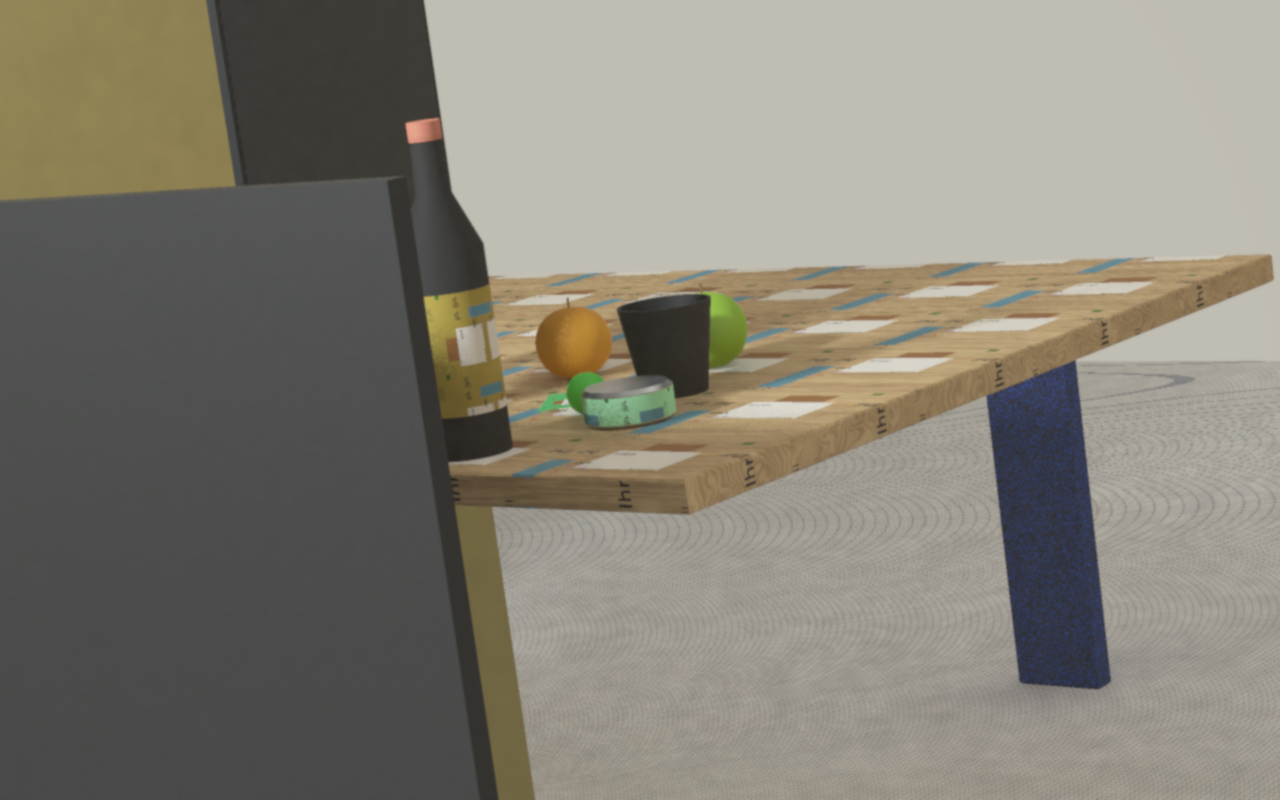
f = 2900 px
Taking depth into account, what's the distance between the bottle at <457, 307> and the cup at <670, 339>? Reply in plain English. Answer: Roughly 0.8 ft in a straight line.
Taking depth into account, what's the distance between the can at <628, 403> and point <378, 62>? Reply in plain English. Answer: Roughly 1.9 ft in a straight line.
Tell me the distance from the camera to point <664, 419>. Reply in plain English. Answer: The depth is 8.6 ft.
